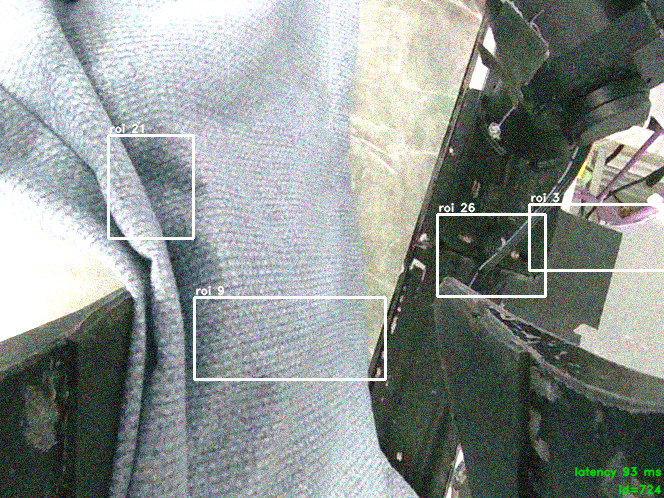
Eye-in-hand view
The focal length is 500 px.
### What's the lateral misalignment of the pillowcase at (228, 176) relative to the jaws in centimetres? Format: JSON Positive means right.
{"right_cm": -2.7}

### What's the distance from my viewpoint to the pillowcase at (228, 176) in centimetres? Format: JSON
{"result_cm": 16.9}

